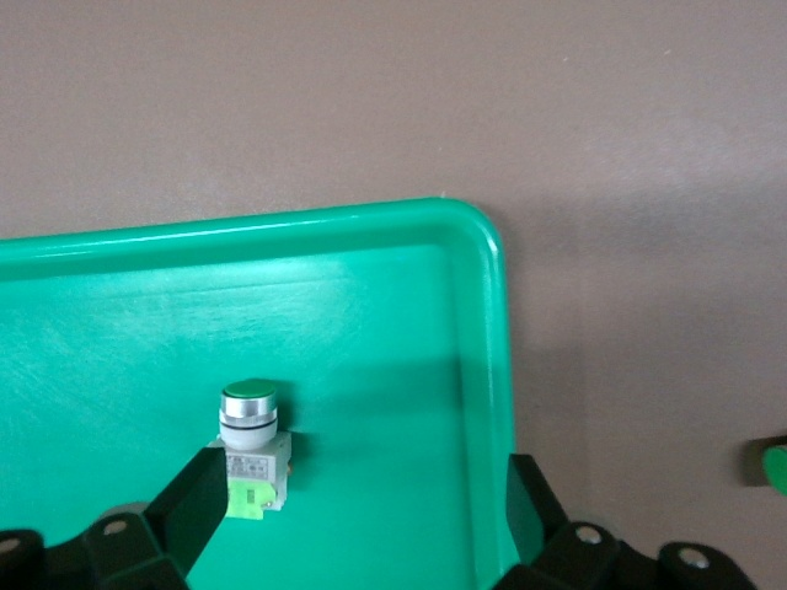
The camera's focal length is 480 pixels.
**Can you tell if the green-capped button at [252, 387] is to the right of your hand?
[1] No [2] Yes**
1

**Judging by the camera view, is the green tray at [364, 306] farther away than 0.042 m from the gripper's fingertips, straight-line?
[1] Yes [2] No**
1

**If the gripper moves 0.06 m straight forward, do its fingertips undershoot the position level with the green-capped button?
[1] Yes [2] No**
1

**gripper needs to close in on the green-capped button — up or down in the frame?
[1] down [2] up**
2

